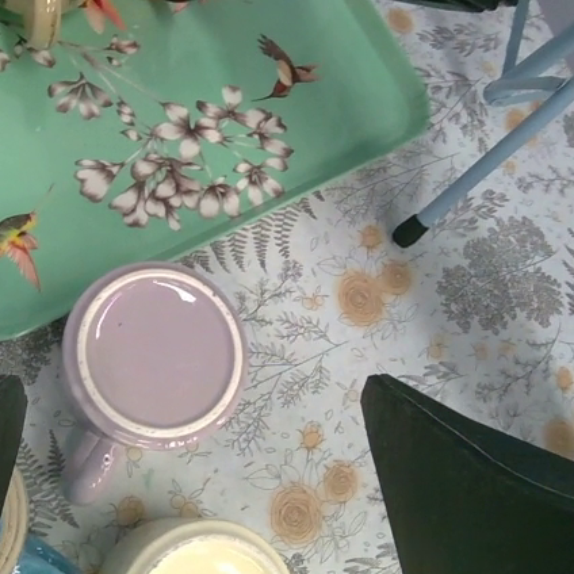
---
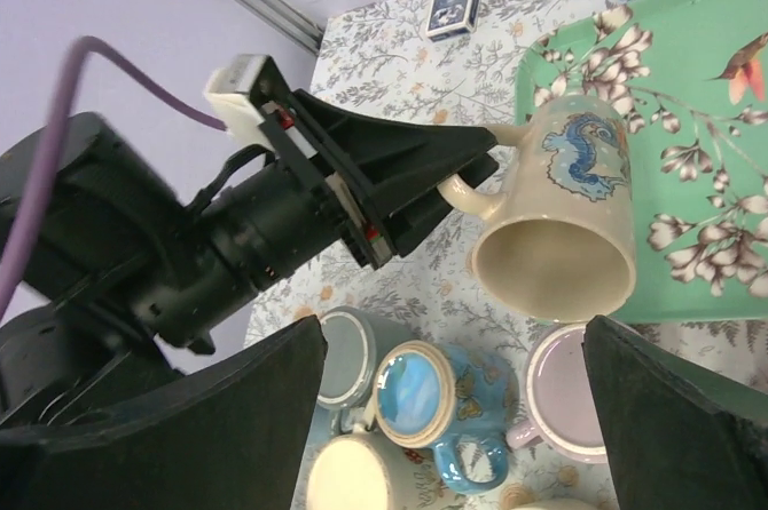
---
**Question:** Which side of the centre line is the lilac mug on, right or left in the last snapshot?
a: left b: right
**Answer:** b

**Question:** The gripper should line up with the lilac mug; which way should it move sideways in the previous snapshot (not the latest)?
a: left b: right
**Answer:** a

